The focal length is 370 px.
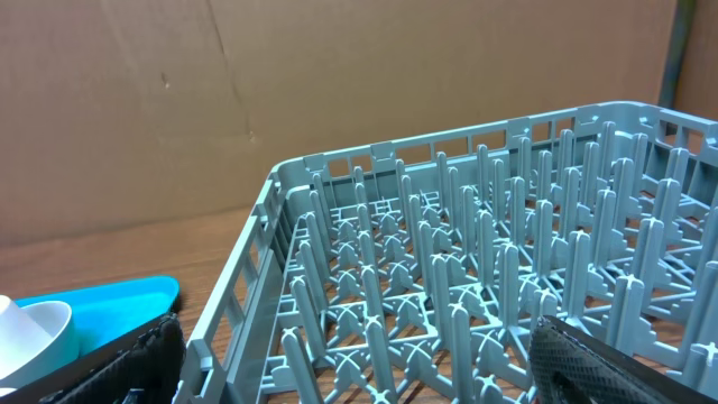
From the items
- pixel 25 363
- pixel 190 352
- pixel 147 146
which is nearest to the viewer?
pixel 190 352

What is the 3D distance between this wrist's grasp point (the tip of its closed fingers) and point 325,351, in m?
0.21

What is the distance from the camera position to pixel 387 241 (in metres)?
0.43

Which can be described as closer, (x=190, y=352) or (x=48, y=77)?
(x=190, y=352)

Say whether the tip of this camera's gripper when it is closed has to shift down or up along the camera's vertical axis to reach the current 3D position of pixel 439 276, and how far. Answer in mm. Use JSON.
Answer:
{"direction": "down", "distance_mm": 23}

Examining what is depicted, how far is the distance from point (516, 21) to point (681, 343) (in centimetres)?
44.7

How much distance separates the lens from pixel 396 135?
591 millimetres

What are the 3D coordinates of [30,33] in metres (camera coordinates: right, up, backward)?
(-0.463, 0.238, -0.514)

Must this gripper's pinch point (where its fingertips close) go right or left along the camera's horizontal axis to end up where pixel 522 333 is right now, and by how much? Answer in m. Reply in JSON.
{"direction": "right", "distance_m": 0.131}

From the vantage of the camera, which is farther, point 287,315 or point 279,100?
point 279,100

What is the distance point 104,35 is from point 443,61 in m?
0.49

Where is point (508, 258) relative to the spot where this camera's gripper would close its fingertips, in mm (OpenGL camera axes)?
(114, -8, -176)

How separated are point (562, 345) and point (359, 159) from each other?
0.46 metres

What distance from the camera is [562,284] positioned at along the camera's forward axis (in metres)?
0.33

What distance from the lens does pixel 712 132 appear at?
36.2cm

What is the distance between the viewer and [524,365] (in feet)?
0.88

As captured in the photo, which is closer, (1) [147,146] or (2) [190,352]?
(2) [190,352]

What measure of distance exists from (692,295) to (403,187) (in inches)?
11.78

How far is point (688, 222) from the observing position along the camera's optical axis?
0.37 m

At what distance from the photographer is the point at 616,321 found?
0.788 feet

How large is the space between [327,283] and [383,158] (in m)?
0.19

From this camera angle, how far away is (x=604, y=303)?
31.4cm

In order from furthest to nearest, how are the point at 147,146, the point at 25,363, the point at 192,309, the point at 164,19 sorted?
1. the point at 147,146
2. the point at 164,19
3. the point at 192,309
4. the point at 25,363

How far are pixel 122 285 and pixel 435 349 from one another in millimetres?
397

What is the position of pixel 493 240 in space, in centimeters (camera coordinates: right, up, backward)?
(12.3, -3.6, -32.7)

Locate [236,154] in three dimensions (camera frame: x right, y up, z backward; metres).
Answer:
(-0.198, 0.077, -0.602)

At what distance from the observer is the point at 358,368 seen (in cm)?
26.6
